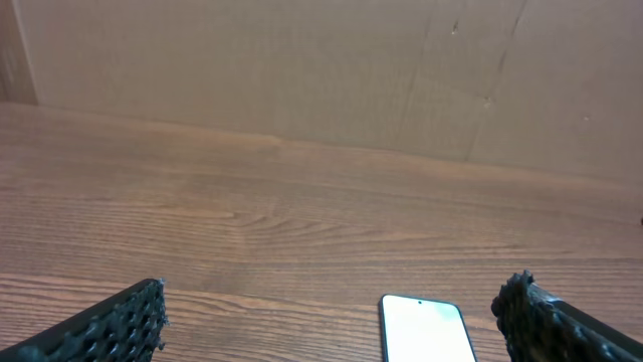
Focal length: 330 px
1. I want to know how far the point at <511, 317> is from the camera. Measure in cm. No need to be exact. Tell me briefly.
From where the picture was taken, the point at <511, 317> is about 9 centimetres away.
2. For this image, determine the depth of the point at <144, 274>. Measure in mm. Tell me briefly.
The estimated depth of the point at <144, 274> from the camera is 302 millimetres.
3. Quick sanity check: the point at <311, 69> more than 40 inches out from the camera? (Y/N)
N
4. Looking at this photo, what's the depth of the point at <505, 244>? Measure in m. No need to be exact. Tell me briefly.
The point at <505, 244> is at a depth of 0.42 metres.
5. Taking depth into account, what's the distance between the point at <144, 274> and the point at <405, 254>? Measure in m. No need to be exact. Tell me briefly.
The point at <144, 274> and the point at <405, 254> sit about 0.27 metres from each other.
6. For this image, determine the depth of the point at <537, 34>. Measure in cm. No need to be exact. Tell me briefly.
Looking through the camera, the point at <537, 34> is about 54 centimetres away.
